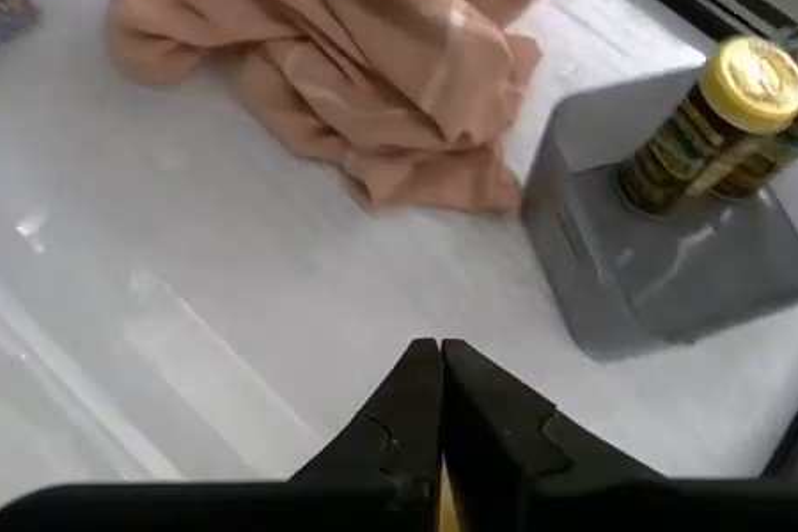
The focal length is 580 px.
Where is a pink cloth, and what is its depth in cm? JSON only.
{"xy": [385, 70], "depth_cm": 30.6}
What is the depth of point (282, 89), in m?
0.36
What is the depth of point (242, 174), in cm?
35.6
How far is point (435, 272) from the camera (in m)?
0.35
